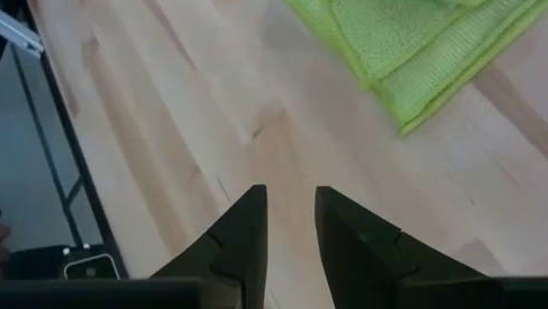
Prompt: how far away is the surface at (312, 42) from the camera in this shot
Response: 22.4 centimeters

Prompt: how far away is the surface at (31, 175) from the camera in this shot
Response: 244.6 centimeters

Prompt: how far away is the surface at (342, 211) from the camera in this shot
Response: 8.8 centimeters

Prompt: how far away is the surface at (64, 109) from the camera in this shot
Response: 42.0 centimeters

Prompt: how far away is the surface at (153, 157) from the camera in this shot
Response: 32.0 centimeters

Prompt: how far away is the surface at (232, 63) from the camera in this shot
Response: 26.4 centimeters

